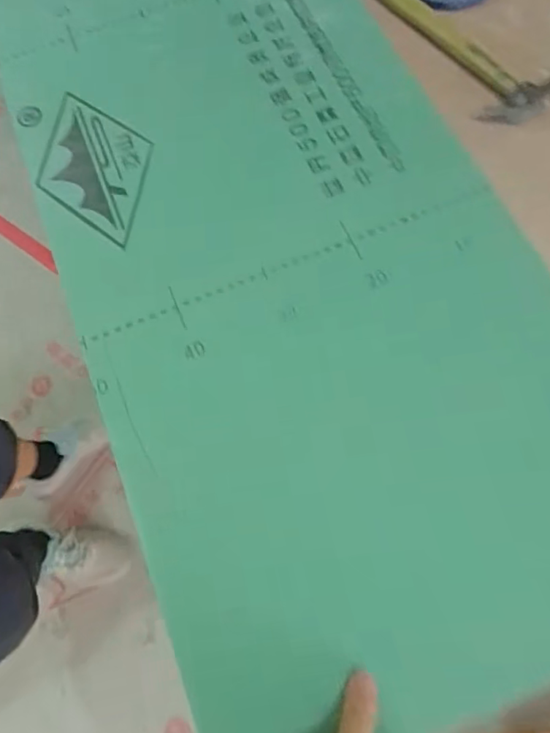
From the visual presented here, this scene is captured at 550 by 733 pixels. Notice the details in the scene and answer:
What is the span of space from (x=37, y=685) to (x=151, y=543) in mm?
843

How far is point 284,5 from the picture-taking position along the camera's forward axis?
631 mm

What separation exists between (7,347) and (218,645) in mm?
1016

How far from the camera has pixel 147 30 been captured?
0.601 metres

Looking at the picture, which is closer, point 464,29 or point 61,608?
point 464,29

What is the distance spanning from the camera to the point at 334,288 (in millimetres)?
563

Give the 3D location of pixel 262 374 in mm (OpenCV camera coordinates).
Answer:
(-17, 4, 568)

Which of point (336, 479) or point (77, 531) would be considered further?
point (77, 531)

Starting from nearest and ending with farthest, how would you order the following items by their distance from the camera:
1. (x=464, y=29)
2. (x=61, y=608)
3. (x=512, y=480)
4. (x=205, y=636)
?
(x=205, y=636) < (x=512, y=480) < (x=464, y=29) < (x=61, y=608)

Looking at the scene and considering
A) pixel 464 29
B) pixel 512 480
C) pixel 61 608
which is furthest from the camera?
pixel 61 608

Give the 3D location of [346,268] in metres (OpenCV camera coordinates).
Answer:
(0.073, -0.109, 0.564)

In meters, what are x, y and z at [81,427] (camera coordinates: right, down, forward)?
(-0.449, 0.134, 1.182)

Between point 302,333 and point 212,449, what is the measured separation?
0.506ft

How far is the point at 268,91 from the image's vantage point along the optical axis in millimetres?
604

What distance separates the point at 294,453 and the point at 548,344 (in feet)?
0.901

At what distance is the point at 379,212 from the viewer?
1.887 feet

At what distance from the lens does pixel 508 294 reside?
57.6 cm

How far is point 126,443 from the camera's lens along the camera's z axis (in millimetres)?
540

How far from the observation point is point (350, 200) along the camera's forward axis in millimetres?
578

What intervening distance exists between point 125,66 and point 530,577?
692mm

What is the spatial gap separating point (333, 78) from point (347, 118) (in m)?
0.061

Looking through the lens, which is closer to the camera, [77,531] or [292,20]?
[292,20]

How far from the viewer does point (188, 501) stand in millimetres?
554
